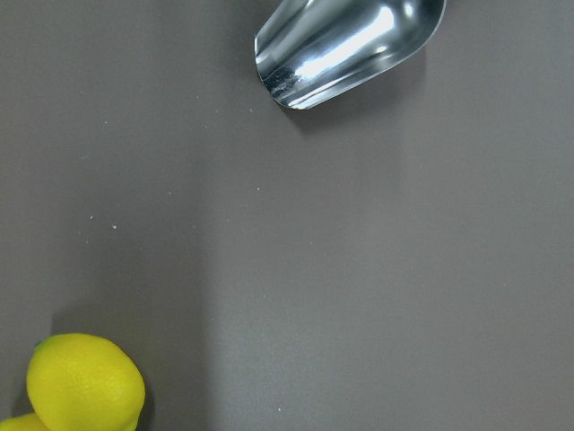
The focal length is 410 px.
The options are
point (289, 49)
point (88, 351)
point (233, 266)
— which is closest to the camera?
point (88, 351)

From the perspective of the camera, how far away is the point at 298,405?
1.125 ft

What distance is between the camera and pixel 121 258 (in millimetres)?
334

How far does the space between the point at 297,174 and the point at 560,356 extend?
27.0 cm

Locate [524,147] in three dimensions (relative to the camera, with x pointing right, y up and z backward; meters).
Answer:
(0.195, 0.055, -0.342)

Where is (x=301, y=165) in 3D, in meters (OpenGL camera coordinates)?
(0.011, 0.039, -0.337)

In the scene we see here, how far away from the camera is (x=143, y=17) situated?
1.080 ft

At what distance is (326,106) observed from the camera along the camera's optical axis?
336mm

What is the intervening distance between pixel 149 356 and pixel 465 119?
32.2 cm

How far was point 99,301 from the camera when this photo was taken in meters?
0.334

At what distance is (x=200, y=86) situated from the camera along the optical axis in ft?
1.090

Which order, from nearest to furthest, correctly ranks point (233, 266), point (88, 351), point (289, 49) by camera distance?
1. point (88, 351)
2. point (289, 49)
3. point (233, 266)

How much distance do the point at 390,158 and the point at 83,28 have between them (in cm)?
26.6

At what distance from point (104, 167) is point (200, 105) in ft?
0.299

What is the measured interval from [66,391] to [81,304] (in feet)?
0.249

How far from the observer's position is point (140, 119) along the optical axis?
33.1 centimetres

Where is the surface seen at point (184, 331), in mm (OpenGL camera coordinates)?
(-84, -96, -338)

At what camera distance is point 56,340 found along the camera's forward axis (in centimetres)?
29.8

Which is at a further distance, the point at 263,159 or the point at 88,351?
the point at 263,159

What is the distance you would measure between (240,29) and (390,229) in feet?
0.662

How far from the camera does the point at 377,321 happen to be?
0.343 meters

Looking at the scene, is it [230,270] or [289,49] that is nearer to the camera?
[289,49]

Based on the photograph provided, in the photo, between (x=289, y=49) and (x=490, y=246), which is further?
(x=490, y=246)
